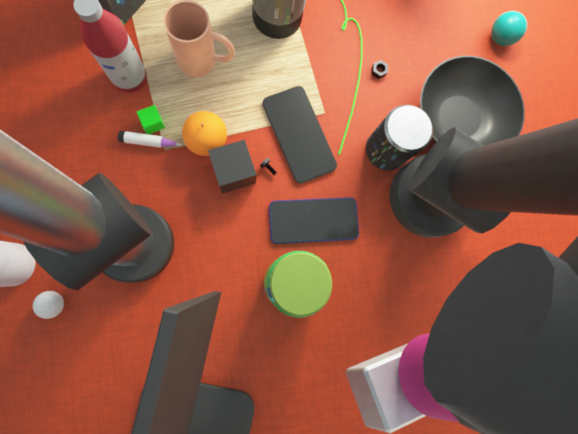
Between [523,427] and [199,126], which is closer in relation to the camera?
[523,427]

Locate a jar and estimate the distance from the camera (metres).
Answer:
[298,283], 0.533 metres

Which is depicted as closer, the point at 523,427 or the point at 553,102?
the point at 523,427

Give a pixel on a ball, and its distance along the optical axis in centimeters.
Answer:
(48, 304), 59.6 centimeters

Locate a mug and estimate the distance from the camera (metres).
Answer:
[191, 27], 0.669 metres

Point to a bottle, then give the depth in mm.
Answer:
[110, 45], 561 mm

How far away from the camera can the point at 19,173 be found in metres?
0.295

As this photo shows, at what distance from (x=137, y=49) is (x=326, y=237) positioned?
447mm

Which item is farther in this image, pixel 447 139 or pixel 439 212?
pixel 439 212

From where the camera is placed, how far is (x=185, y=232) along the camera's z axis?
0.666 metres

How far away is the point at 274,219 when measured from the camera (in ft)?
2.212

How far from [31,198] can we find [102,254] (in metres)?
0.138

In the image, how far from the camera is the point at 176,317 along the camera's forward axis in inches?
8.25

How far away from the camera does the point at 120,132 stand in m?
0.662

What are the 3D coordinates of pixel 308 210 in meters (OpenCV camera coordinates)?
(0.032, -0.011, 0.682)

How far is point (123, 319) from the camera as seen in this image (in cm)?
63.9

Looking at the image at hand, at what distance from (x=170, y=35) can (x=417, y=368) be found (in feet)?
1.770

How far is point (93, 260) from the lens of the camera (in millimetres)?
437

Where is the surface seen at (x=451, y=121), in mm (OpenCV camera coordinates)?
(285, -167, 732)

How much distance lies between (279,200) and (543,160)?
16.21 inches

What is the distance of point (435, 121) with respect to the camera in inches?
28.67
